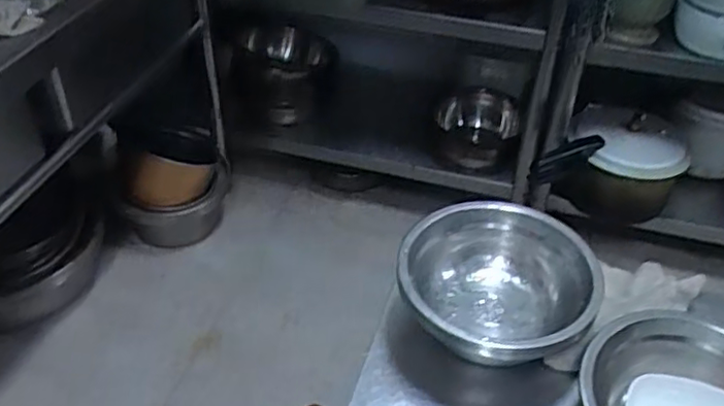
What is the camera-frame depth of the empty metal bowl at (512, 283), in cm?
61.9
